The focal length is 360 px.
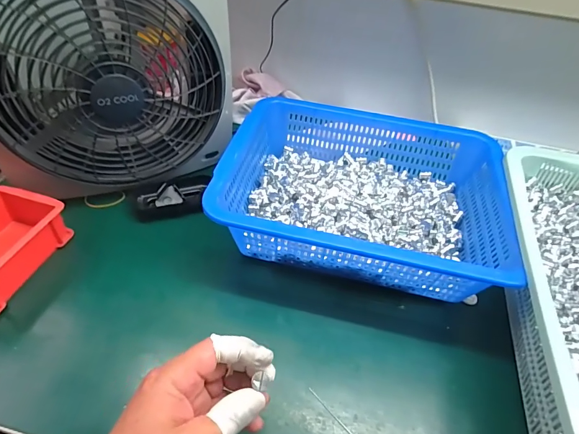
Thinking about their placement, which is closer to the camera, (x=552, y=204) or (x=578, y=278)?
(x=578, y=278)

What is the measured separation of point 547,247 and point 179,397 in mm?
445

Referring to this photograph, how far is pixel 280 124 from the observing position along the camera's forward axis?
556 millimetres

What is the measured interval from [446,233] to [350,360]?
0.21m

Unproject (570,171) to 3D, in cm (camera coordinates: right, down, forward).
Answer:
(37.2, -6.0, 48.2)

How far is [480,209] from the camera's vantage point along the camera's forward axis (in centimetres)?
47.8

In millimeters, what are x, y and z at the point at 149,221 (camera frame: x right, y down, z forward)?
(-195, 6, 506)

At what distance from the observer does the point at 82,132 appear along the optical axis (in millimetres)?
444

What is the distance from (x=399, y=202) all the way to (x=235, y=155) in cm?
22.7

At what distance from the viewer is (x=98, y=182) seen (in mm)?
497

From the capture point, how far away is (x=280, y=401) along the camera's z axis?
35.3cm

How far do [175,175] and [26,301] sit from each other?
24.2cm

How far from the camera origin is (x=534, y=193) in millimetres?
489

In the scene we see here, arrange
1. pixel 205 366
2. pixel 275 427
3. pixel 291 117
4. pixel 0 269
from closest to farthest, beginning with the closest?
pixel 205 366 → pixel 275 427 → pixel 0 269 → pixel 291 117

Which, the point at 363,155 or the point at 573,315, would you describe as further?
the point at 363,155

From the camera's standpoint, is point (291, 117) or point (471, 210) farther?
point (291, 117)

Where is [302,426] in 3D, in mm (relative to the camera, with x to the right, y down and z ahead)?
(12, 196, 340)

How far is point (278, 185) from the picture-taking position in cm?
49.9

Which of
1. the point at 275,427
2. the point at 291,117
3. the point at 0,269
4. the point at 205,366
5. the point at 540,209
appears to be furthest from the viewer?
the point at 291,117

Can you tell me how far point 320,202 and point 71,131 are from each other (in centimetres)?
31.2

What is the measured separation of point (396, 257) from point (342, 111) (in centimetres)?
26.7

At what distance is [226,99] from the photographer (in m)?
0.52

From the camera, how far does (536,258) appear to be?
35.3cm
